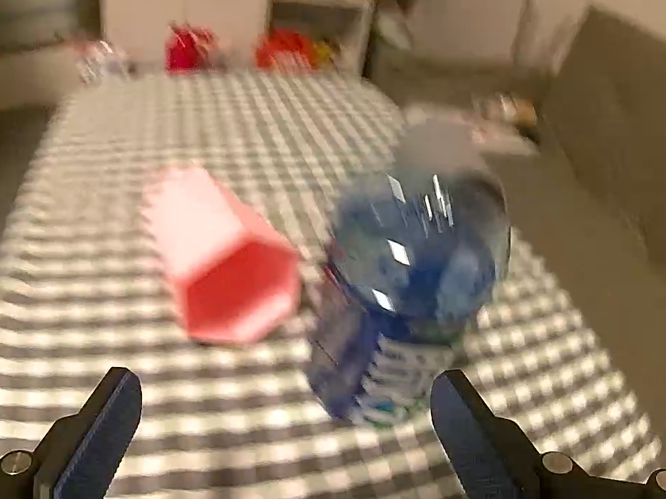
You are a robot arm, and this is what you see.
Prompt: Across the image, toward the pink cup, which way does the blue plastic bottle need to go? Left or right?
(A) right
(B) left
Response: B

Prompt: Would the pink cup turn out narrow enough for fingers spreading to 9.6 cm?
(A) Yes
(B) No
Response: A

